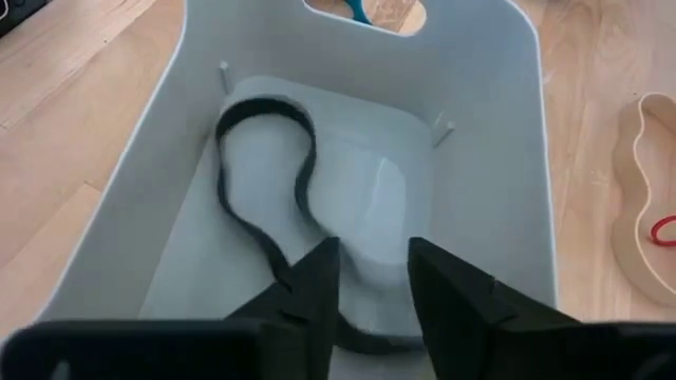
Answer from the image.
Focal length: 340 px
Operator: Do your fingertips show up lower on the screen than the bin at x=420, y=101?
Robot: yes
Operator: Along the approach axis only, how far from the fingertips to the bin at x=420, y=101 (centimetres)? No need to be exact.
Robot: 10
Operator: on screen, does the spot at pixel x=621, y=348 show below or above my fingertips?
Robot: below
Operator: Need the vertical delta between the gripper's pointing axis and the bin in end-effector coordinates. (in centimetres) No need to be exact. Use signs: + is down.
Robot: -4
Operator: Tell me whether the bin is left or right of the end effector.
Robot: right
